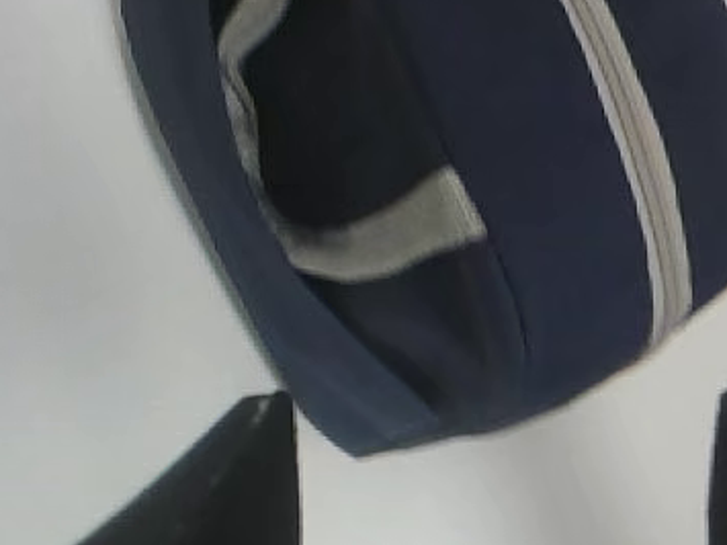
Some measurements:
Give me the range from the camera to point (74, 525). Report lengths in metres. I'd estimate 0.432 m.
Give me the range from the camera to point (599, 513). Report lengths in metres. I'd estimate 0.476 m.
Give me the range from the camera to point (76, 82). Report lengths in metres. I'd estimate 0.457 m.
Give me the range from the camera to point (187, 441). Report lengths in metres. I'd estimate 0.445 m.
